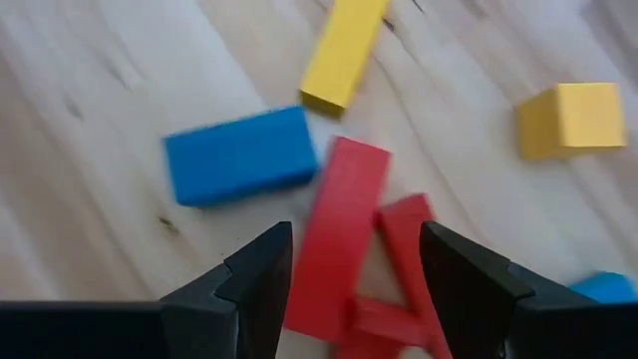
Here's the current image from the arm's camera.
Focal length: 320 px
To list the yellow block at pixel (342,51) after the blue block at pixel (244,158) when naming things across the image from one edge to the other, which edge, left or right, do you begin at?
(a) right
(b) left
b
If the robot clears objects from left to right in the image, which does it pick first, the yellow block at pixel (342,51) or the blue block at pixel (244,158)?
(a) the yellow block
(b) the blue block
b
